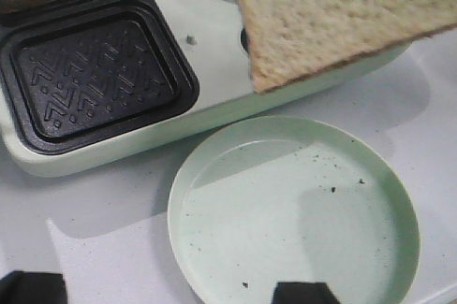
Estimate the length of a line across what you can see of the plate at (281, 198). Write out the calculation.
Actual span ~ 18.8 cm
Edge pixels: (170, 236), (414, 213)
Span in pixels = sqrt((414 - 170)**2 + (236 - 213)**2) = 245 px
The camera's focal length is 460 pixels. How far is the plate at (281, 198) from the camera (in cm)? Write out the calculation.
Depth = focal length * actual span / span in pixels = 460 * 18.8 / 245 = 35.3 cm
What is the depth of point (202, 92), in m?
0.35
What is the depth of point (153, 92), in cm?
35.0
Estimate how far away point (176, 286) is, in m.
0.34
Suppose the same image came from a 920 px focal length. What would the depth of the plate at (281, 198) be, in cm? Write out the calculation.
Depth = focal length * actual span / span in pixels = 920 * 18.8 / 245 = 70.6 cm
